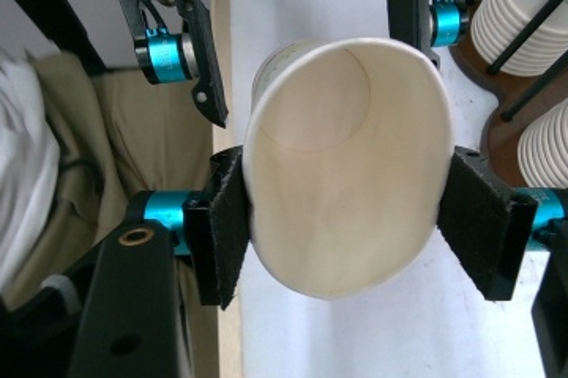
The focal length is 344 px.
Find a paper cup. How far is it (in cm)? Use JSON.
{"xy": [346, 166], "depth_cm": 14.4}
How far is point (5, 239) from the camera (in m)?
0.241
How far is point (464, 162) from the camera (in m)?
0.089
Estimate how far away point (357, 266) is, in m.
0.111
